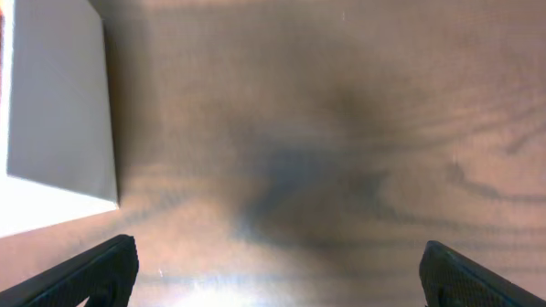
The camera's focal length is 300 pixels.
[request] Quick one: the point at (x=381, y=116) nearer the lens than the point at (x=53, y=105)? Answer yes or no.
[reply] No.
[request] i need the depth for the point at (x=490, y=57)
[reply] Around 10.4 in.
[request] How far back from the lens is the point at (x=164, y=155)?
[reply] Around 9.5 in.
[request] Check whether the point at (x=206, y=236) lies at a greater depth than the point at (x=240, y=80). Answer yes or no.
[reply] No.
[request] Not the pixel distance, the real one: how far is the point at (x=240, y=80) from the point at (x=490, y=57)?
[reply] Around 8.9 in.
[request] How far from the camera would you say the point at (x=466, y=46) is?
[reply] Around 10.5 in.
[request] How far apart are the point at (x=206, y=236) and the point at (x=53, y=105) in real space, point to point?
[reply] Around 5.1 in.
